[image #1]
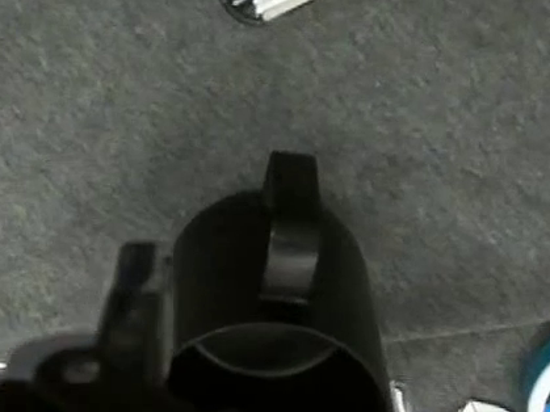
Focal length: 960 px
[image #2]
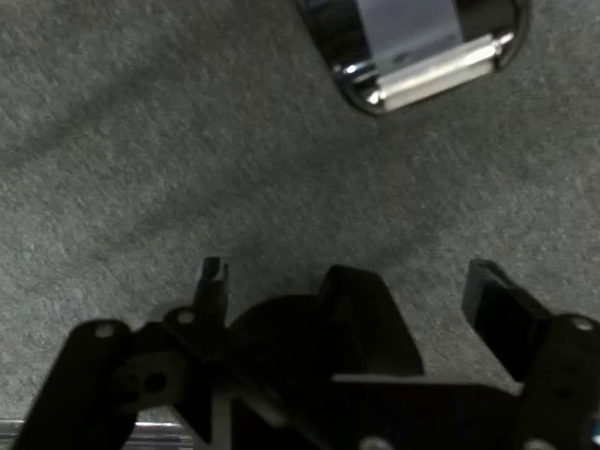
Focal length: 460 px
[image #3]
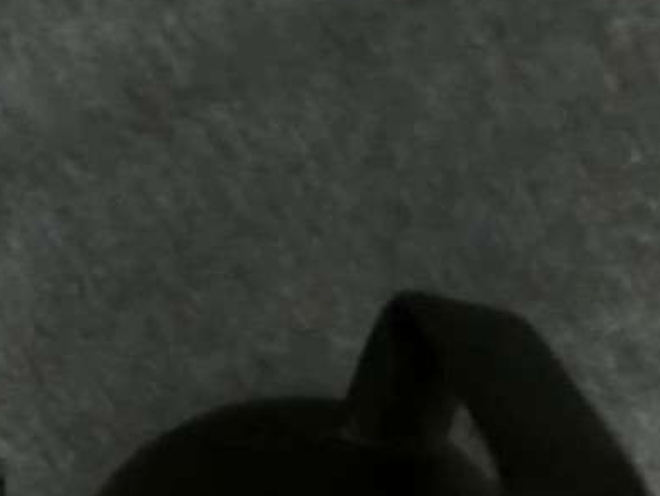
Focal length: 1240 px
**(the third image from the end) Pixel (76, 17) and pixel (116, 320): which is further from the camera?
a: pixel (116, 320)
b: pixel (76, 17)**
b: pixel (76, 17)

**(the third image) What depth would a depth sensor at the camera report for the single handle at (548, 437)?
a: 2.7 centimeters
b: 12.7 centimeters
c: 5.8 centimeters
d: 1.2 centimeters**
b: 12.7 centimeters

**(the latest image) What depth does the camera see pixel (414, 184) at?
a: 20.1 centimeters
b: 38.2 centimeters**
a: 20.1 centimeters

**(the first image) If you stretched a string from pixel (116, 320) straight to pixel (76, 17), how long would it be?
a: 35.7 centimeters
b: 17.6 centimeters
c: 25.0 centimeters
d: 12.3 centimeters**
c: 25.0 centimeters

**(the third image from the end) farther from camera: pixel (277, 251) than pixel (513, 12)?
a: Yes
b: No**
b: No

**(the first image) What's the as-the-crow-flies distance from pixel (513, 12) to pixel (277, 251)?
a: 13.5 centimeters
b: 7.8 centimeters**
a: 13.5 centimeters

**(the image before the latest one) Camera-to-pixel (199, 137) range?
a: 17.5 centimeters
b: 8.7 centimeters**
a: 17.5 centimeters

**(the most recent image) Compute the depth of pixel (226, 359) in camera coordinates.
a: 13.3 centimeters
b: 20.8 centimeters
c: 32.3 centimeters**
b: 20.8 centimeters

